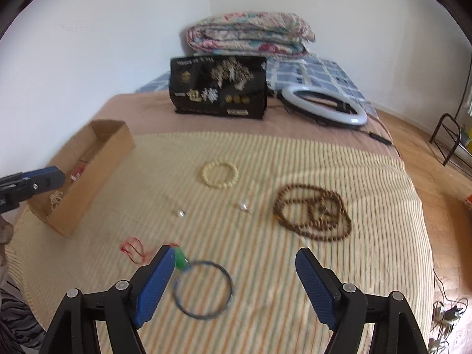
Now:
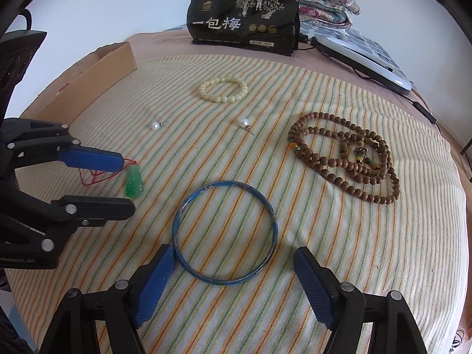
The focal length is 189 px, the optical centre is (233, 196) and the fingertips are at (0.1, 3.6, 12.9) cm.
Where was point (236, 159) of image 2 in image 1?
[244, 233]
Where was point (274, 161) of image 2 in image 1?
[267, 230]
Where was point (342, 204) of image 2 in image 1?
[312, 248]
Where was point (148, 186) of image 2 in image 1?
[192, 260]
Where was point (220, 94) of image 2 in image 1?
[219, 179]
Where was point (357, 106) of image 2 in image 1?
[319, 165]
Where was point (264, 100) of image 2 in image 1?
[252, 181]
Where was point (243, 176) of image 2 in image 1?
[251, 245]
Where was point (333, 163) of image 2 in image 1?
[303, 226]
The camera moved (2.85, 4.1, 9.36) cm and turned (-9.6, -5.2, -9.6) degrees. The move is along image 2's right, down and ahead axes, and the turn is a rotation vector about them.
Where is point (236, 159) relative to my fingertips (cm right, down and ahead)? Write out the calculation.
In image 1: (244, 233)
Lens distortion: small
Corrected for the turn = (244, 233) rotated by (9.6, 5.2, 9.6) degrees = (257, 204)
Disparity in y = 204 - 159 = 45 px
Pixels from centre = 204 - 196 = 8 px
Depth = (focal length * move down - pixels from centre * move ahead) / disparity = (189 * 4.1 - 8 * 9.36) / 45 = (774.9 - 74.88) / 45 = 700.02 / 45 = 15.6 cm
Right of the camera = (x - centre x) * depth / focal length = (236 - 233) * 15.6 / 189 = 0.2 cm
Down from the camera = (y - centre y) * depth / focal length = (159 - 196) * 15.6 / 189 = -3.1 cm
From the fingertips = (right, down, depth) - fingertips = (0.2, -3.1, 15.6) - (0.1, 3.6, 12.9) = (0.1, -6.7, 2.7) cm
Between the fingers? no
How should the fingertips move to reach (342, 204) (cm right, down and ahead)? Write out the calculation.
In image 1: (312, 248)
Lens distortion: too large to triangulate
Depth: about 12.5 cm
Right of the camera: about 8.2 cm
Down from the camera: about 0.6 cm
From the fingertips = (right, down, depth) - fingertips = (8.2, 0.6, 12.5) - (0.1, 3.6, 12.9) = (8.1, -3.0, -0.4) cm
Between the fingers? no
